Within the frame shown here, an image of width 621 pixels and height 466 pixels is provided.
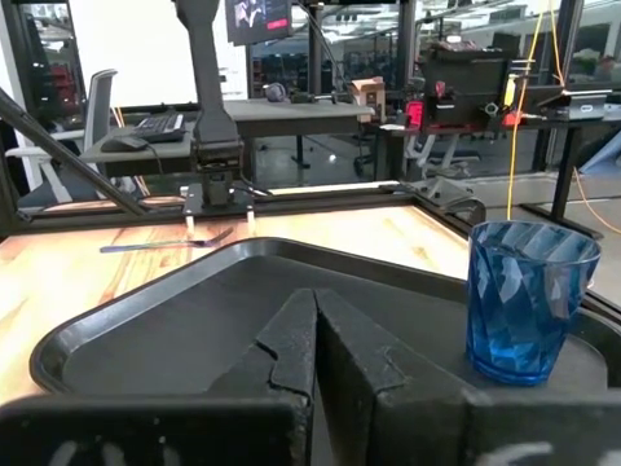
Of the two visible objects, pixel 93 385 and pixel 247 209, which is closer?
pixel 93 385

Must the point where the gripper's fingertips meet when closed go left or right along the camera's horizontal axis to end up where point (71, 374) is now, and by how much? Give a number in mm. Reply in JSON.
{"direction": "left", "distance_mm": 213}

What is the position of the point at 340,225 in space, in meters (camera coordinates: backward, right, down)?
(-0.714, 0.049, -0.012)

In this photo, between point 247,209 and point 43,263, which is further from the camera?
point 247,209

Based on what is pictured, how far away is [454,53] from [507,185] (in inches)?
79.69

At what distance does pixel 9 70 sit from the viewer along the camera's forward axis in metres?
2.984

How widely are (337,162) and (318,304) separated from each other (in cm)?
369.3

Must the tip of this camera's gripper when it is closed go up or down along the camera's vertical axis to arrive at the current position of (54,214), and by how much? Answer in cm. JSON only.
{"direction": "up", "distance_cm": 5.3}

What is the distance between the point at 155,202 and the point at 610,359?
0.713 m

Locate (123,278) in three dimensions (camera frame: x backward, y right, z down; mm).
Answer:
(-528, -245, 60)

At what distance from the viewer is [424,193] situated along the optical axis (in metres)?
0.806

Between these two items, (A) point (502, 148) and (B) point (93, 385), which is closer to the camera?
(B) point (93, 385)

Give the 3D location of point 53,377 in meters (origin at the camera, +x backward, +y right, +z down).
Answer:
(-0.339, -0.220, 0.124)

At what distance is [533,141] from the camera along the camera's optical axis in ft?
15.145

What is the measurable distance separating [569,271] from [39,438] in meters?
0.338

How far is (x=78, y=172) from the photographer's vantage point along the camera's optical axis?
2.176ft

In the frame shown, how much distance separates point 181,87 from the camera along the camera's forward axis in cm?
310.9

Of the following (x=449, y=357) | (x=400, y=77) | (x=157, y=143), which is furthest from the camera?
(x=400, y=77)

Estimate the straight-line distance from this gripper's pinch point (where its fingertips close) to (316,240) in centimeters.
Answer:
54.2

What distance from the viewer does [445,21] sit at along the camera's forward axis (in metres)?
3.509

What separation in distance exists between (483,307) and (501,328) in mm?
20

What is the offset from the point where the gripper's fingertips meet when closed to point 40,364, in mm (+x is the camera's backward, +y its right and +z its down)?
(-230, -234, 95)

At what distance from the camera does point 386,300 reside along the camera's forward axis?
1.550 ft

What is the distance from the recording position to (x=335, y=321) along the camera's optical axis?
0.275ft

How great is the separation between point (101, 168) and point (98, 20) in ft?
7.993

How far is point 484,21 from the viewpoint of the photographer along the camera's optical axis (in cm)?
349.0

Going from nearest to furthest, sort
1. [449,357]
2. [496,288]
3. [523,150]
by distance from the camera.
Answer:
[496,288] < [449,357] < [523,150]
